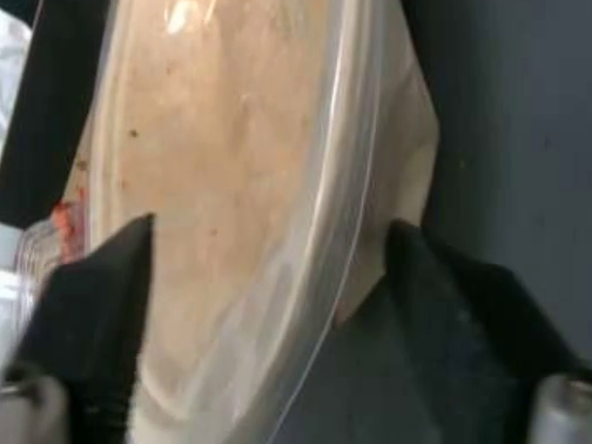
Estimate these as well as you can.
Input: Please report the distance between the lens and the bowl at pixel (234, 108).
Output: 211 millimetres
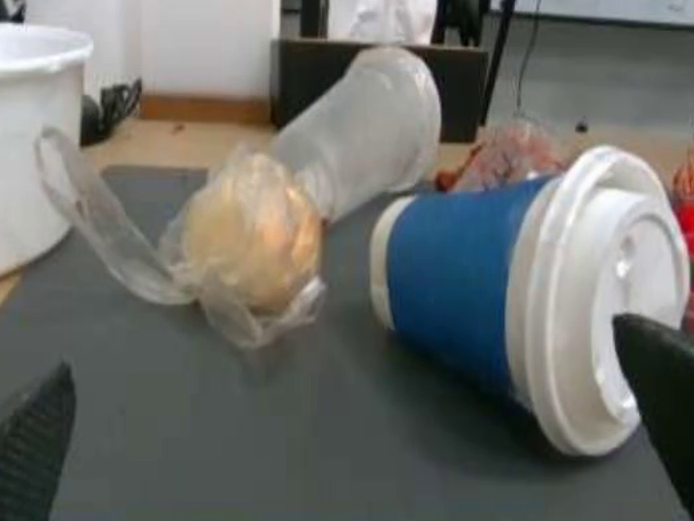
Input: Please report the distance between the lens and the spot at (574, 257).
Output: 233 millimetres
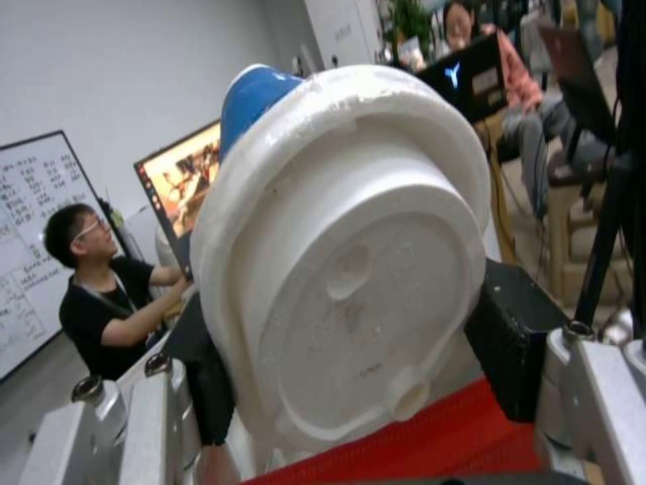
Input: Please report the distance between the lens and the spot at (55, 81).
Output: 2318 millimetres
